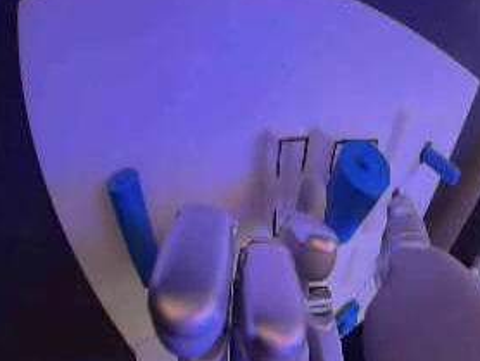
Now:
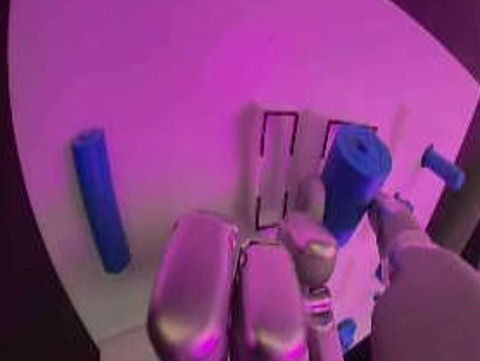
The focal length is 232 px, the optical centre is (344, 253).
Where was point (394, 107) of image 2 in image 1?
[394, 116]
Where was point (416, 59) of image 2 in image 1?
[416, 68]
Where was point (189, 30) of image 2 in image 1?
[204, 76]
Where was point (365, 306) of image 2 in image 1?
[368, 291]
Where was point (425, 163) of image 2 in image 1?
[423, 159]
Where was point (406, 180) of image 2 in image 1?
[405, 177]
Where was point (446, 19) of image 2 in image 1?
[444, 25]
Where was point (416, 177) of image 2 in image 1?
[415, 172]
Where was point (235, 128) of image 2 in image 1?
[251, 158]
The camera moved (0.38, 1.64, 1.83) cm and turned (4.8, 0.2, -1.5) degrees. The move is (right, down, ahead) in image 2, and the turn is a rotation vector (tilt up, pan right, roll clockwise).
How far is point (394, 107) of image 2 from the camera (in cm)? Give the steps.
Same point in image 1: (394, 116)
Lens distortion: too large to triangulate
Depth ≈ 16.2 cm
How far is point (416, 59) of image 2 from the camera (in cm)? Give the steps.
Same point in image 1: (416, 68)
Lens distortion: too large to triangulate
Depth ≈ 15.0 cm
